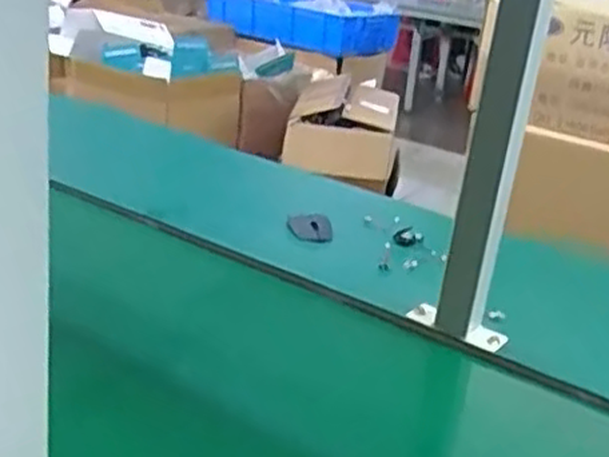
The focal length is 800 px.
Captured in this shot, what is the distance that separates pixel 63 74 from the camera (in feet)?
7.270

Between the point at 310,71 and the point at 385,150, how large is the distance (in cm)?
43.6

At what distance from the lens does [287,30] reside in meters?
2.718

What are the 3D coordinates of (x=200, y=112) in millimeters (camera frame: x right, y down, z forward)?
(-293, -327, 2271)

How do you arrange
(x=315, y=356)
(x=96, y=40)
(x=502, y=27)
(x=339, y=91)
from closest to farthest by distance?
(x=502, y=27) → (x=315, y=356) → (x=96, y=40) → (x=339, y=91)

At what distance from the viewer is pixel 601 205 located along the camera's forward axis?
1.375m

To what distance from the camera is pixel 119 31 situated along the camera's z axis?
2.200 m

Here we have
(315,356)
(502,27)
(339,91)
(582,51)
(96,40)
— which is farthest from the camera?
(339,91)

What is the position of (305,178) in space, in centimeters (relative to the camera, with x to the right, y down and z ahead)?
(0.1, -7.7, 122.9)

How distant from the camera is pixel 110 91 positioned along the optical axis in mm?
2138

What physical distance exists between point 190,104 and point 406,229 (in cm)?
126.6

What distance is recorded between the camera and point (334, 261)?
3.361ft

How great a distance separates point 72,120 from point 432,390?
0.836 metres

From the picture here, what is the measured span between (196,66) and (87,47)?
293mm

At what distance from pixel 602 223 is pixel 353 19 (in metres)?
1.592

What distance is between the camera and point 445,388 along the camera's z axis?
81.4cm

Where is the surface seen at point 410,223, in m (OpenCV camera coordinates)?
(0.147, -0.006, 1.105)

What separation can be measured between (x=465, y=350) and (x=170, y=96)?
4.970ft

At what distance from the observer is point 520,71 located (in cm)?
71.6

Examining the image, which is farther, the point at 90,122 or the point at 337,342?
the point at 90,122

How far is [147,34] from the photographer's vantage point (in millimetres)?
2283

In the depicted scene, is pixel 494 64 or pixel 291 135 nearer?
pixel 494 64
